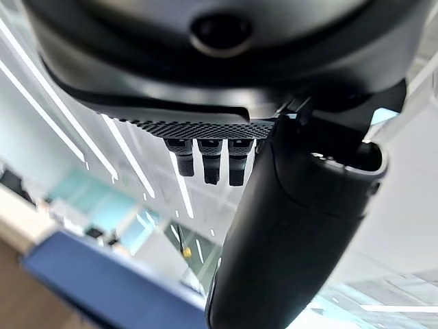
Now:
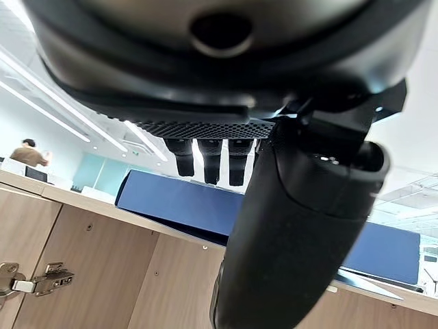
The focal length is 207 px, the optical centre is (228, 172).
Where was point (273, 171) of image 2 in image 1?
on the gripper
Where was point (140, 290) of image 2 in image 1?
out of view
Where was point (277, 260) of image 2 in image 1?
on the gripper
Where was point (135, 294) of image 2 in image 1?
out of view
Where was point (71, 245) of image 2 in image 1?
out of view
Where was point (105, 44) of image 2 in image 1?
on the gripper
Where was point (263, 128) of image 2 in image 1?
on the gripper
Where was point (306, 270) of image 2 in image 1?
on the gripper
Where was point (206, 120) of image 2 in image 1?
on the gripper
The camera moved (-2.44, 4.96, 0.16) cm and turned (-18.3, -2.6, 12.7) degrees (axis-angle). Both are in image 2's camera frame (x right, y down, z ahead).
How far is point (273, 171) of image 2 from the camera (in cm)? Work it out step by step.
Match in image 1: it moves with the camera, so can't triangulate
Estimated depth ≈ 6.8 cm
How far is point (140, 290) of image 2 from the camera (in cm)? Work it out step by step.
Match in image 1: out of view, so can't triangulate
Estimated depth ≈ 51.7 cm
